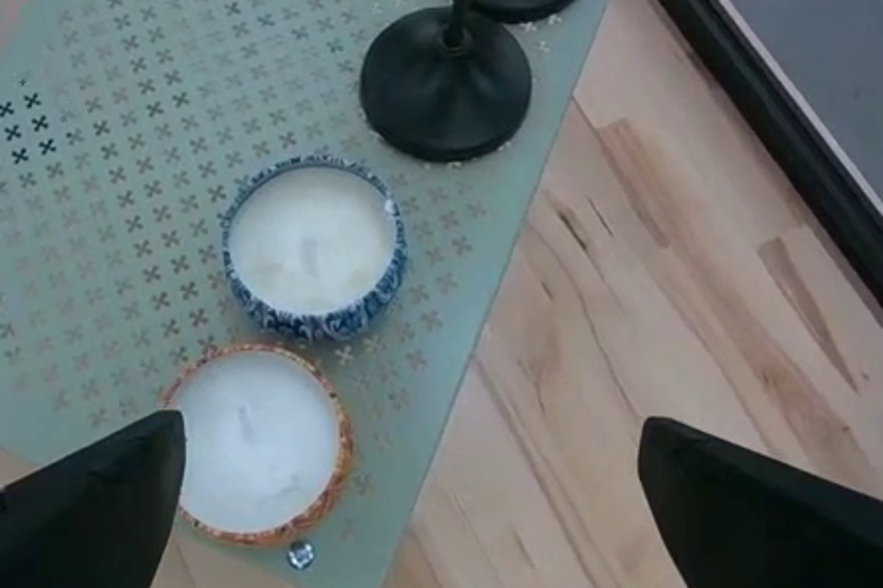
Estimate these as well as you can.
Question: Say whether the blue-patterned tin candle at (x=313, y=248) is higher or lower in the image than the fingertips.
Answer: higher

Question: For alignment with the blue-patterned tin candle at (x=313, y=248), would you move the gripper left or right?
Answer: left

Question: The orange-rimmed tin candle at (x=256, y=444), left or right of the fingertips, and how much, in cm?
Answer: 4.1 cm to the left

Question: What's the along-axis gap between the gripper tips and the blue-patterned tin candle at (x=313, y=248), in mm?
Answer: ~112 mm

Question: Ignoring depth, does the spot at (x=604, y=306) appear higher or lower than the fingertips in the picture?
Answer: higher

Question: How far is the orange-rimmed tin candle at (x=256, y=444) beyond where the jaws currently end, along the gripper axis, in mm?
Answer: ~76 mm

